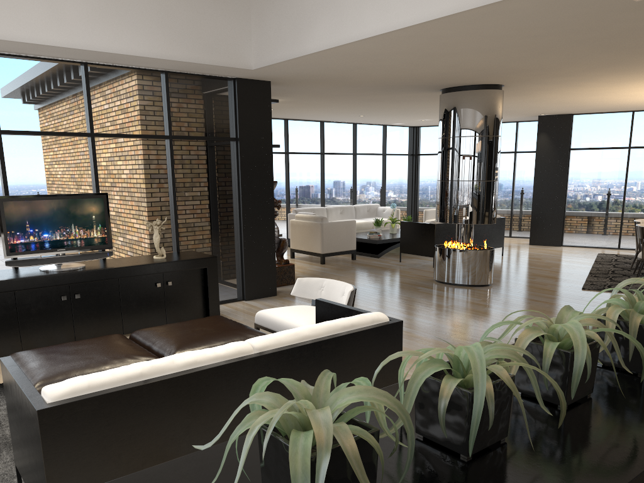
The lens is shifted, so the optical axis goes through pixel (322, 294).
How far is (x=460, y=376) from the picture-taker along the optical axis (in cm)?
114

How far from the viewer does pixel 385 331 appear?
10.8 ft

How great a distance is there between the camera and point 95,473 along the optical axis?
7.62 ft

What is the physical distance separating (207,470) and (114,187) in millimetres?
5567

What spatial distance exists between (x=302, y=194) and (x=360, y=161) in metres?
1.89

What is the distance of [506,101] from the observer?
922cm

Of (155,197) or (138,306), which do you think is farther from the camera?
(155,197)

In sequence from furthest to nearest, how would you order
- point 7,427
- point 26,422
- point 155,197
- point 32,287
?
point 155,197 → point 32,287 → point 7,427 → point 26,422

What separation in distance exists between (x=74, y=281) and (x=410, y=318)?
3.51 metres

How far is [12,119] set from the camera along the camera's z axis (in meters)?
5.34

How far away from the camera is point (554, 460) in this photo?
110cm

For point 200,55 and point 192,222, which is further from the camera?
point 192,222

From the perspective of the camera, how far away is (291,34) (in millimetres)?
5499

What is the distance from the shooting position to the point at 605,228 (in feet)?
37.9

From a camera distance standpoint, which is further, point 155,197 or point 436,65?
point 155,197

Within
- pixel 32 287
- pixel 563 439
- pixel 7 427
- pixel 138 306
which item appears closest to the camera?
pixel 563 439

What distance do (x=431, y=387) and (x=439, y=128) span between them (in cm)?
732

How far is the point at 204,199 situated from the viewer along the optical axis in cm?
672

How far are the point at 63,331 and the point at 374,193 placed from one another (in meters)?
9.78

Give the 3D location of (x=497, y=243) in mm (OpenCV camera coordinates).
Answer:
(3330, -970, 10554)

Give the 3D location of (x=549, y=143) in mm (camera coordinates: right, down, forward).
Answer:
(4778, -3173, 11666)

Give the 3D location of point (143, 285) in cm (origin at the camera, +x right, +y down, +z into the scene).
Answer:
(-184, -10, 569)

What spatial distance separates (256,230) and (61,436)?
511 centimetres
